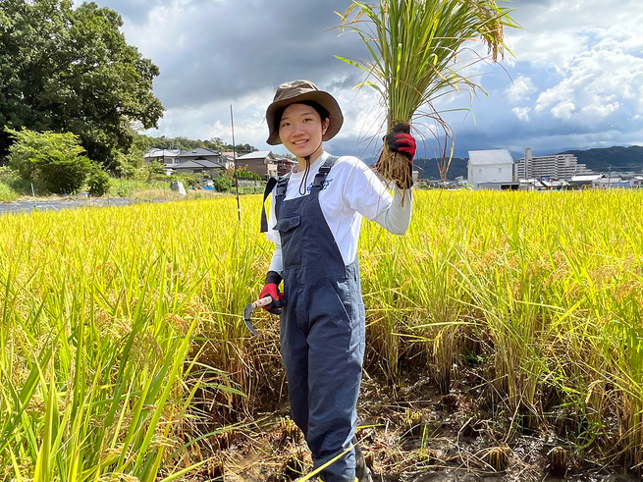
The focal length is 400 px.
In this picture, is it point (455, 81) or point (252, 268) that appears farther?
point (252, 268)

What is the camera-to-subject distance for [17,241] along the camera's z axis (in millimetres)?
3011

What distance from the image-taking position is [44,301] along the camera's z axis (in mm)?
1357

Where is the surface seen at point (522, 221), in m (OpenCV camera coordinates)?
(1.51, -0.15, 3.17)

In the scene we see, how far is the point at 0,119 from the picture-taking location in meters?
21.5

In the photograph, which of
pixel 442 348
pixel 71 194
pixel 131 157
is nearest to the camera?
pixel 442 348

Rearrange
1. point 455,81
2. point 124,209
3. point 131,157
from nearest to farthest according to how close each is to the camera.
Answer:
point 455,81 → point 124,209 → point 131,157

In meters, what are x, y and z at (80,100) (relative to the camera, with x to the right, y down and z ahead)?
(-14.60, -8.49, 23.17)

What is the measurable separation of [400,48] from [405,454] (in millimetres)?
1520

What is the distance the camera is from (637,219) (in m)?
3.03

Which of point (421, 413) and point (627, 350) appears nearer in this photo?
point (627, 350)

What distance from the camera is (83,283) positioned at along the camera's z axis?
1651 mm

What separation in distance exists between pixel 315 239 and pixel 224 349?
78cm

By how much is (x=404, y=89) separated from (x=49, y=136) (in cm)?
2235

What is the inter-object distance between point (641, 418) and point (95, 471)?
161 cm

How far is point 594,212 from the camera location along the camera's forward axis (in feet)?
12.4

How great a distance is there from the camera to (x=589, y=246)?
2.24 meters

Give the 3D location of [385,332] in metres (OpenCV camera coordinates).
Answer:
(0.33, 0.47, 2.15)

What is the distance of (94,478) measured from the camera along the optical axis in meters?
0.76

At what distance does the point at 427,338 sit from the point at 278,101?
1267 millimetres

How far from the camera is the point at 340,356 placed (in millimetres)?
1328

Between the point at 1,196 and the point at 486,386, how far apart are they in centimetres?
1863

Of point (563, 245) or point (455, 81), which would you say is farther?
point (563, 245)
